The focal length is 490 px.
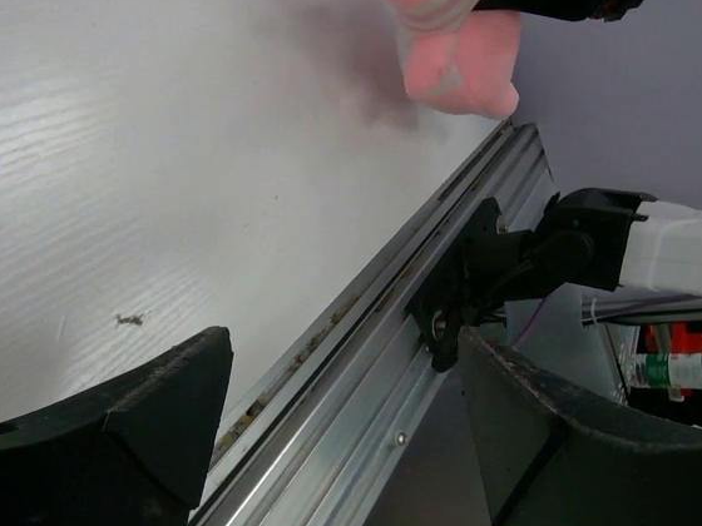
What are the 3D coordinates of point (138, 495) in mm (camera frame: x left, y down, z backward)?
(39, 43, -89)

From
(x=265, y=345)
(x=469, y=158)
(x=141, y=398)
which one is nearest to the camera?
(x=141, y=398)

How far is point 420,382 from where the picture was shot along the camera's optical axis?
389 mm

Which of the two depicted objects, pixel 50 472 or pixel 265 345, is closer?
pixel 50 472

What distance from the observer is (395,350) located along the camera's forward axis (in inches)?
14.69

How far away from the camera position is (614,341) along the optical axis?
34.48 inches

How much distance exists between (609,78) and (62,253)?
608 millimetres

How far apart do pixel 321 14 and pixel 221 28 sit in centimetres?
9.8

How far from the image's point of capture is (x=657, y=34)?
1.752 ft

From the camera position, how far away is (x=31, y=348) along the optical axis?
0.192m

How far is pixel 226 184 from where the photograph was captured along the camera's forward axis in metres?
0.273

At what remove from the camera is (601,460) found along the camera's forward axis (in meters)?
0.061

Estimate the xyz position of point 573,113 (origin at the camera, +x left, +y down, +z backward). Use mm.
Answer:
(-283, -190, -620)

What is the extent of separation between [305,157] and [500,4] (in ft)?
0.506

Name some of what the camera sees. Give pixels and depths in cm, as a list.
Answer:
- rail (372, 388): 34.6 cm
- table (146, 138): 24.1 cm

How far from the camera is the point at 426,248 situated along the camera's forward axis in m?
0.436

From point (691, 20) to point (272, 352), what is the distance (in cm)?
55.8
